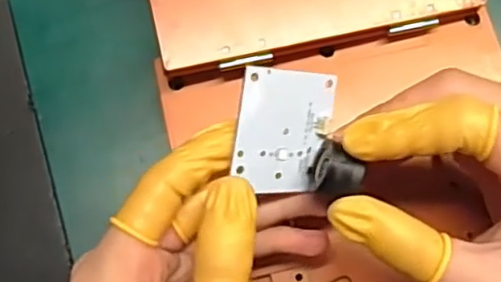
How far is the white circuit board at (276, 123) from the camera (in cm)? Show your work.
Opposite edges: (291, 69), (270, 195)
Physical span ~ 4.8 cm
Span in pixels = sqrt((291 - 270)**2 + (195 - 69)**2) = 128 px
Focal length ~ 620 px
Depth = focal length * physical span / span in pixels = 620 * 4.8 / 128 = 23.2 cm
